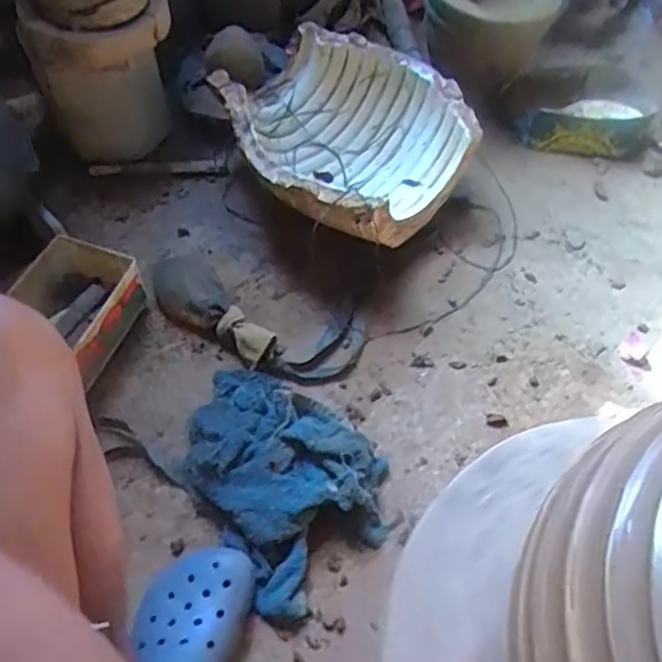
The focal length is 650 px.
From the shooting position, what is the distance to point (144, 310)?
861 mm

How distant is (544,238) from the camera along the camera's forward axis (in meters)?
0.999

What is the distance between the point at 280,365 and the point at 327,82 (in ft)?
1.484

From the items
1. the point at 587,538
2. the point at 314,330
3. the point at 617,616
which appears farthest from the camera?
the point at 314,330

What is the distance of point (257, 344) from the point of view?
83.2 cm

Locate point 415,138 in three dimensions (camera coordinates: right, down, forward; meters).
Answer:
(0.130, -0.296, 0.995)

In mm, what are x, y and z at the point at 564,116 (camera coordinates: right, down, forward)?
(383, -353, 1063)

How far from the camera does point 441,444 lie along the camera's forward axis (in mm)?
818

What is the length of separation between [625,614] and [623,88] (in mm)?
1104

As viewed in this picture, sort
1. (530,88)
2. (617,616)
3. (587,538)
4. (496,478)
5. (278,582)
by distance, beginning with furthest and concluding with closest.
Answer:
(530,88)
(278,582)
(496,478)
(587,538)
(617,616)

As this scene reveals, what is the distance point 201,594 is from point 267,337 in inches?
12.39

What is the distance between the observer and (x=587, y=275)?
96.6 cm

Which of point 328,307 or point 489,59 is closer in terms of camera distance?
point 328,307

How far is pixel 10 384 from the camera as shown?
0.404 metres

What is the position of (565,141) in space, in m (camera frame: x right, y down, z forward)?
(0.389, -0.314, 1.073)

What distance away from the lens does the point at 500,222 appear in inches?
39.44

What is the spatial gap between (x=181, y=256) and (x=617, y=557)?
768 mm

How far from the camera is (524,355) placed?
889 millimetres

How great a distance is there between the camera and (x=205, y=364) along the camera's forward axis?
859mm

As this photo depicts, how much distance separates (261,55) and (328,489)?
75.0 cm

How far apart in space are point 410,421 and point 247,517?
0.816 ft

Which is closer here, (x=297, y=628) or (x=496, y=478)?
(x=496, y=478)

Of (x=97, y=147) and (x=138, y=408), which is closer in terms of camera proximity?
(x=138, y=408)
